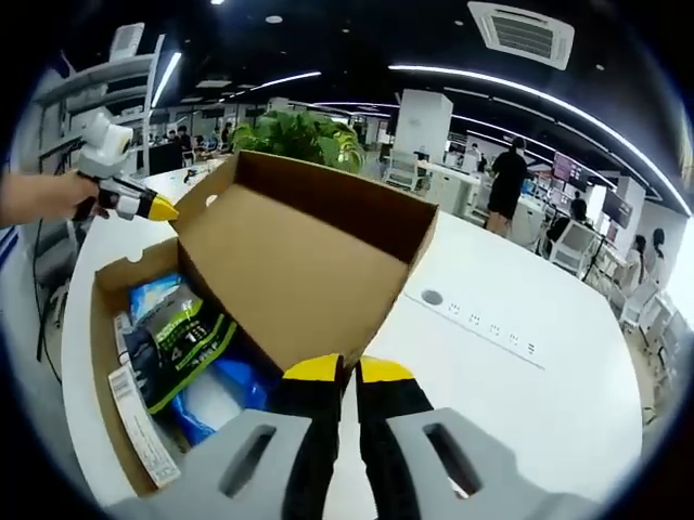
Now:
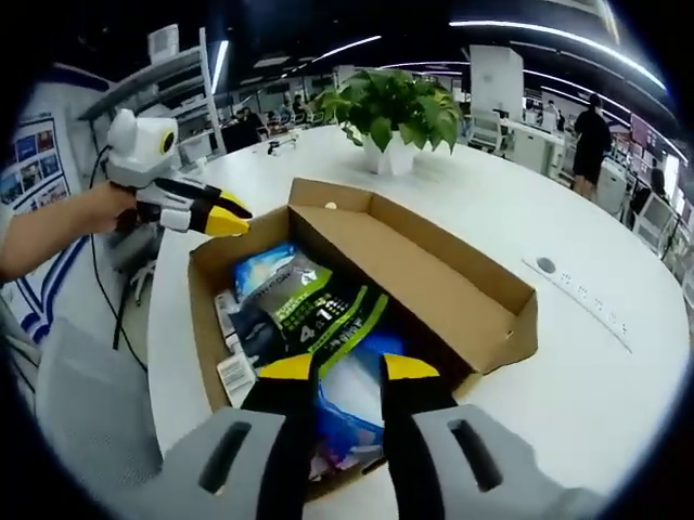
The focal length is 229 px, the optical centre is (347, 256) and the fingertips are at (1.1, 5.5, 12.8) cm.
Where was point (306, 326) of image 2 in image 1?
[176, 347]
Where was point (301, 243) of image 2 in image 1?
[186, 274]
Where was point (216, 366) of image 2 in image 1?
[107, 376]
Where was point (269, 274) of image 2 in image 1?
[158, 300]
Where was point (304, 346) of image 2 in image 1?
[173, 363]
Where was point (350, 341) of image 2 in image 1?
[205, 361]
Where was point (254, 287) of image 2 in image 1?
[145, 311]
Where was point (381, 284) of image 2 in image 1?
[230, 312]
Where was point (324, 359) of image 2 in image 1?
[185, 375]
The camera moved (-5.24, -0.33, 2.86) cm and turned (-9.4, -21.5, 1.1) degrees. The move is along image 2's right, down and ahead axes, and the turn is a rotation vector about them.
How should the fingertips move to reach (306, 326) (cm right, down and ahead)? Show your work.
In image 1: (176, 347)
Lens distortion: too large to triangulate
Estimated depth ≈ 18.9 cm
Right of the camera ≈ -3.6 cm
Down from the camera ≈ 6.1 cm
Offset = (right, down, depth) − fingertips = (-3.6, 6.1, 18.9) − (1.1, 5.5, 12.8) = (-4.7, 0.6, 6.1) cm
Between the fingers? no
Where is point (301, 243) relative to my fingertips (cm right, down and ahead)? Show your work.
In image 1: (186, 274)
Lens distortion: too large to triangulate
Estimated depth ≈ 30.4 cm
Right of the camera = (x − centre x) × depth / focal length = (301 − 347) × 30.4 / 229 = -6.1 cm
Down from the camera = (y − centre y) × depth / focal length = (243 − 256) × 30.4 / 229 = -1.7 cm
Offset = (right, down, depth) − fingertips = (-6.1, -1.7, 30.4) − (1.1, 5.5, 12.8) = (-7.2, -7.2, 17.6) cm
Between the fingers? no
